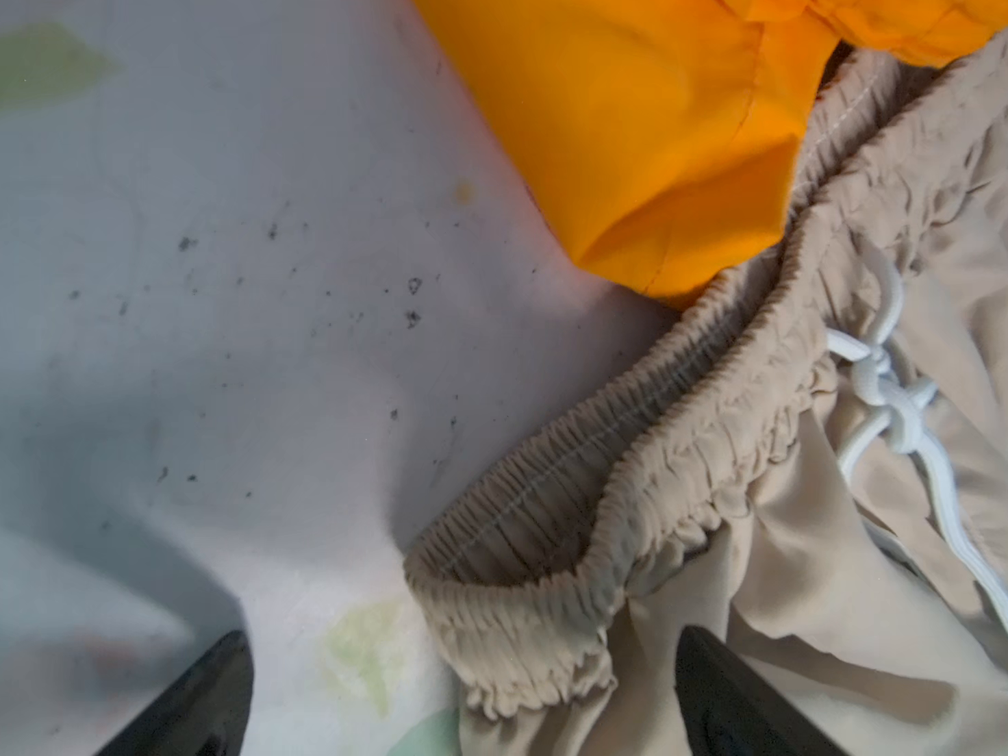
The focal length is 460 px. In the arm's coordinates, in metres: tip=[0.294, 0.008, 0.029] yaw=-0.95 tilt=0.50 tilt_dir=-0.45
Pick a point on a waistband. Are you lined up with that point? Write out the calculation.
Waistband: at (533, 532)
Going straight down, the gripper lands at: (446, 627)
Offset right in the picture ≈ 0.025 m
Offset up in the picture ≈ 0.013 m
Picture right, in the arm's axes = (cos(yaw), sin(yaw)) = (cos(-0.95), sin(-0.95)) = (0.582, -0.813)
Picture up, in the arm's axes = (-sin(yaw), cos(yaw)) = (0.813, 0.582)
Move = offset right * picture right + offset up * picture up = 0.025 * (0.582, -0.813) + 0.013 * (0.813, 0.582) = (0.025, -0.013) m
Target = tip + move = (0.294, 0.008) + (0.025, -0.013) = (0.319, -0.005) m
Distance to move = sqrt(0.025^2 + (-0.013)^2) = 0.028 m
Lined up (within 0.02 m)? 0.028 >= 0.02, so no
